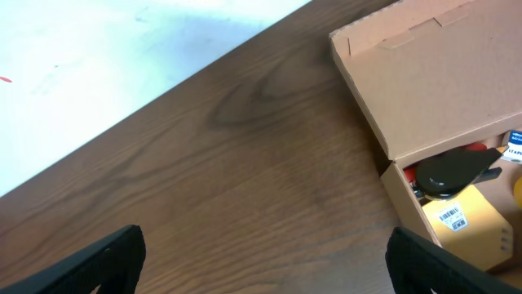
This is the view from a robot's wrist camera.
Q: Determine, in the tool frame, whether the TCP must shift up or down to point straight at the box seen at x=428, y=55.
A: Up
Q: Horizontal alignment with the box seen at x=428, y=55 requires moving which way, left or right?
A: Right
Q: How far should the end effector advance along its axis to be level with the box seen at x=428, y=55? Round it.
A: Roughly 21 cm
